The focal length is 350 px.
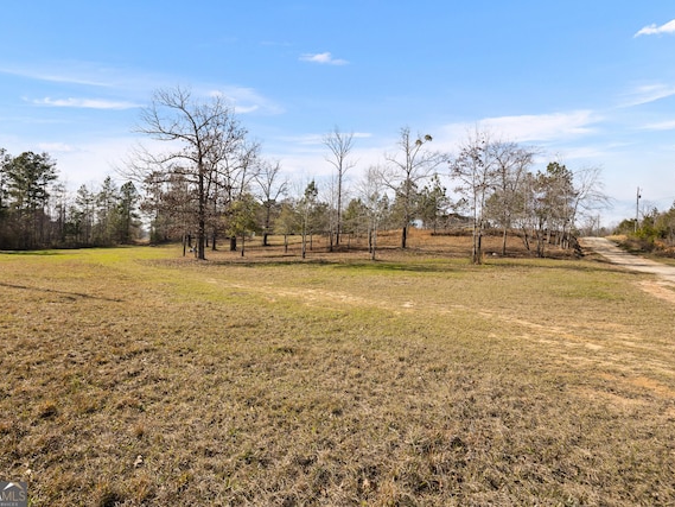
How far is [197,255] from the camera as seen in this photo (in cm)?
2712

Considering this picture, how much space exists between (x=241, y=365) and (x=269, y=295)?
6.52 m

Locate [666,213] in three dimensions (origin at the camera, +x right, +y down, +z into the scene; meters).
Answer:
(48.61, -5.96, 53.52)

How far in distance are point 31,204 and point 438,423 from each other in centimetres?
5596

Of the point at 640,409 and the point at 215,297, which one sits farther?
the point at 215,297

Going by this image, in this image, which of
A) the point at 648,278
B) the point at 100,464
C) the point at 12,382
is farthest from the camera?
the point at 648,278

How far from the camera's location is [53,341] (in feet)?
19.1

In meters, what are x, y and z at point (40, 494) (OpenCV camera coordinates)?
(-2.31, 1.88, 2.72)

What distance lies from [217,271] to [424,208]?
2818 cm

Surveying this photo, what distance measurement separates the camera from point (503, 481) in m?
3.11

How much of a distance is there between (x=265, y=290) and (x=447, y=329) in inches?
280

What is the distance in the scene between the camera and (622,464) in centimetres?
336

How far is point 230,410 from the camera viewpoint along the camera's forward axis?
415 centimetres

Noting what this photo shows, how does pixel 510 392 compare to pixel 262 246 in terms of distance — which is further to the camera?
pixel 262 246

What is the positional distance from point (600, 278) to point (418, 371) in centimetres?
1699

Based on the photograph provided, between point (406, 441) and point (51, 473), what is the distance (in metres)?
3.20

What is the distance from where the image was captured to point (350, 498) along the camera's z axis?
9.43 feet

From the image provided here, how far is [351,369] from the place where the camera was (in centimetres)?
559

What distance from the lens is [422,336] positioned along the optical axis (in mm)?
7587

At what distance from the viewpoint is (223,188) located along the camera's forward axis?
82.4 feet

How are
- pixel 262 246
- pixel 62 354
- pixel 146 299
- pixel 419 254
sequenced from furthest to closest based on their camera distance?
pixel 262 246, pixel 419 254, pixel 146 299, pixel 62 354

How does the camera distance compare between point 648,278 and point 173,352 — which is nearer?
point 173,352

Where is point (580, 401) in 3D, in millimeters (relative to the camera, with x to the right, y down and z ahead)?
(3185, 1947, 4718)
